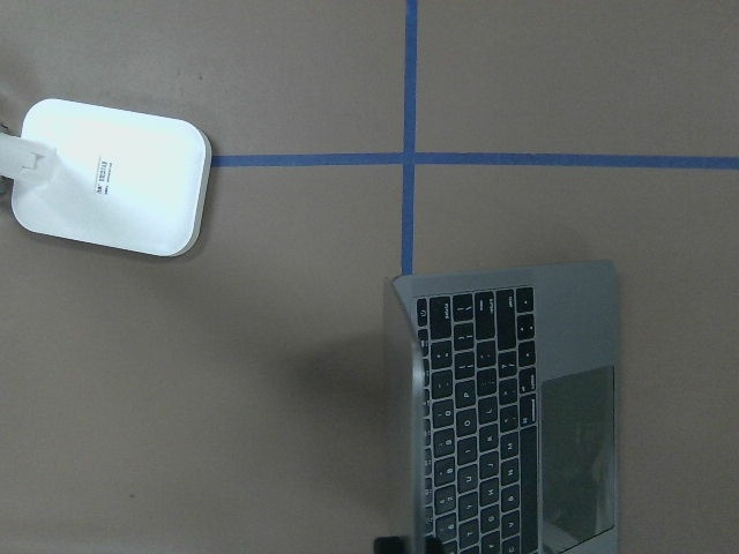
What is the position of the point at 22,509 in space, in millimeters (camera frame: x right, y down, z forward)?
(-326, 216, 500)

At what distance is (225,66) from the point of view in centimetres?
47.4

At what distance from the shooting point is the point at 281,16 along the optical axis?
469 millimetres

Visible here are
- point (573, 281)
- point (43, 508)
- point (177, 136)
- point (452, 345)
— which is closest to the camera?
point (452, 345)

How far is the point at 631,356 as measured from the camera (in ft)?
1.461

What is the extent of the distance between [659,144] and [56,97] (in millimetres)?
532

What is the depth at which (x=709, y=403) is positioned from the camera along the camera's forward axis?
44.0 cm

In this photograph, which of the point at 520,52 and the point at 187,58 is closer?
the point at 520,52

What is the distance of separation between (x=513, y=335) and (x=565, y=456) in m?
0.109

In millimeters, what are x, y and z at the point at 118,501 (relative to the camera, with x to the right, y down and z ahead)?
(-230, 204, 490)

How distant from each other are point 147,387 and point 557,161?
1.347ft

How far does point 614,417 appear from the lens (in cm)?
44.2

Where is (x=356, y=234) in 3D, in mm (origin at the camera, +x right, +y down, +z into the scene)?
(-12, -39, 466)

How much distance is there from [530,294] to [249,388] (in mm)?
254

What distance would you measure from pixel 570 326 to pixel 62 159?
1.509 feet

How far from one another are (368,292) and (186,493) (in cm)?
24.6

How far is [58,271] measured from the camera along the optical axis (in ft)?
1.614

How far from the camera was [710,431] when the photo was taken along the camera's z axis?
1.442ft

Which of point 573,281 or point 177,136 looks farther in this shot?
point 177,136

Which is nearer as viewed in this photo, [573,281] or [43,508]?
[573,281]

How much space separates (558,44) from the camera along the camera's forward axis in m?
0.445

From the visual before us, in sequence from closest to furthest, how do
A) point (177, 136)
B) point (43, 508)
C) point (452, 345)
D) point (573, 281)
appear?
point (452, 345) < point (573, 281) < point (177, 136) < point (43, 508)

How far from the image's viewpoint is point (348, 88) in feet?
1.523
